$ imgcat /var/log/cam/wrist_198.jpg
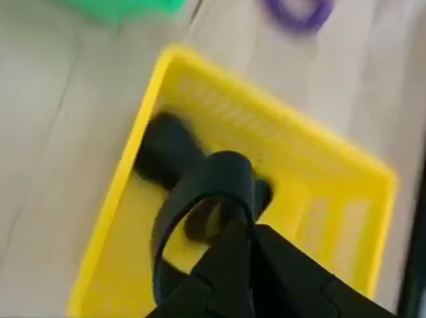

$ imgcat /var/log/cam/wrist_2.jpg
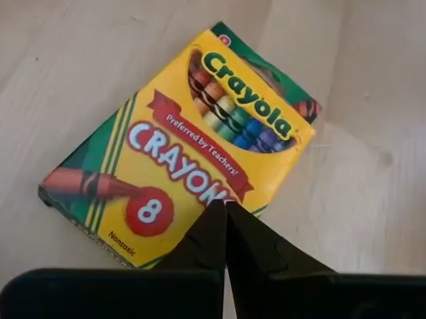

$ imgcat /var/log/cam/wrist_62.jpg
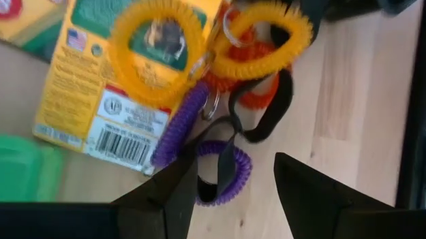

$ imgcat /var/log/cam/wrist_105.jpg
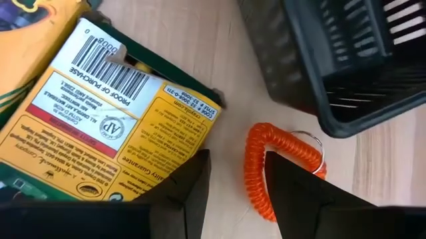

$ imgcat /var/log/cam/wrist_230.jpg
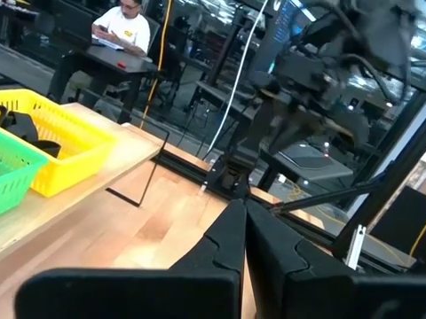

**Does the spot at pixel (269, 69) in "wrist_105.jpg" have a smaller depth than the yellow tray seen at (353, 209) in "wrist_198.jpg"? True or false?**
True

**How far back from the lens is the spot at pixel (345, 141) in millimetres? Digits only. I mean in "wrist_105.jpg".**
131

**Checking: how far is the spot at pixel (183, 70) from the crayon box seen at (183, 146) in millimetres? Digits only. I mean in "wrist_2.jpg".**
34

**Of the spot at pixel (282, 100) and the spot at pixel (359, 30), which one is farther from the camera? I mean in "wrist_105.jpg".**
spot at pixel (359, 30)

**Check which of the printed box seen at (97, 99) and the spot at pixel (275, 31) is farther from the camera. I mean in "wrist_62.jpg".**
spot at pixel (275, 31)

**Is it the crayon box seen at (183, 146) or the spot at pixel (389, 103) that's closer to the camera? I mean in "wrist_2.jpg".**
crayon box seen at (183, 146)

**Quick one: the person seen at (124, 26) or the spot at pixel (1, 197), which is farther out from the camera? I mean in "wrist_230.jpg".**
person seen at (124, 26)

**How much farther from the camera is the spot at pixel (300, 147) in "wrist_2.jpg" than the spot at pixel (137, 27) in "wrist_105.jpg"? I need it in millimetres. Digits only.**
32

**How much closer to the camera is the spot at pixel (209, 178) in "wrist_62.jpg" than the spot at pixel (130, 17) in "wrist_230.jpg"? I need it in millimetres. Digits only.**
2225

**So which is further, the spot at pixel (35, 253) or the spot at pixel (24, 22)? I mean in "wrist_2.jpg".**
spot at pixel (24, 22)

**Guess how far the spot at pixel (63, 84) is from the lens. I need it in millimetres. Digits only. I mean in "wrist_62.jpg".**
116

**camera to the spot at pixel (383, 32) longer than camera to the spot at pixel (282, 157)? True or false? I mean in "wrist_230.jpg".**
False

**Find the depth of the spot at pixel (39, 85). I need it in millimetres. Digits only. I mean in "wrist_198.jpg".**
212

